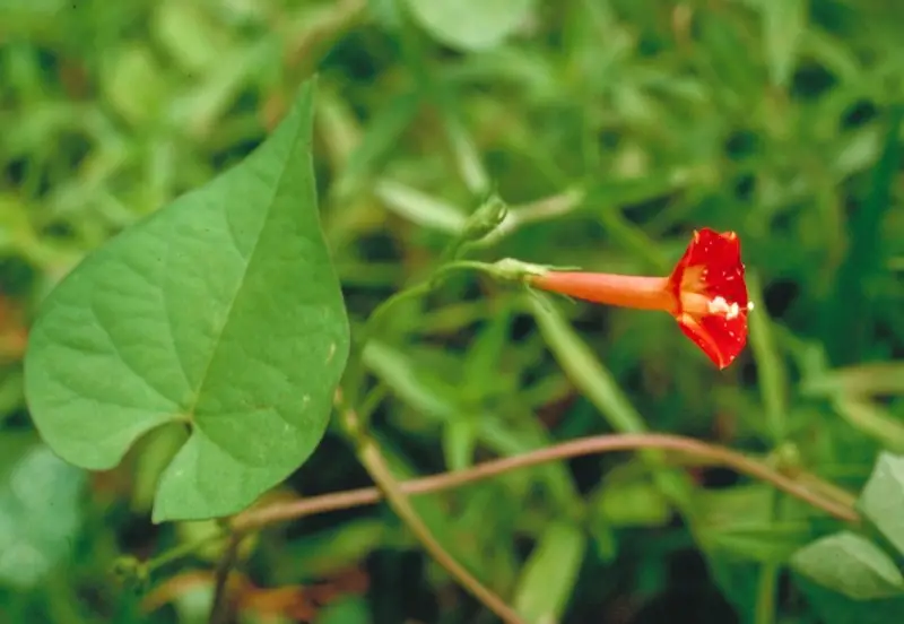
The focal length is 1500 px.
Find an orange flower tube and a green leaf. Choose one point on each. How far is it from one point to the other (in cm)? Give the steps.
Orange flower tube: at (678, 294), depth ≈ 21.3 cm
Green leaf: at (201, 334), depth ≈ 22.4 cm
Offset in the image plane ≈ 7.0 cm
Depth offset = 22.4 − 21.3 = 1.1 cm
Straight-line distance = √(offset in the image plane² + depth offset²) = √(7.0² + 1.1²) = 7.1 cm
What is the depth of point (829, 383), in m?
0.28
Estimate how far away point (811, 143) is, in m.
0.31
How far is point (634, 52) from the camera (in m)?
0.33
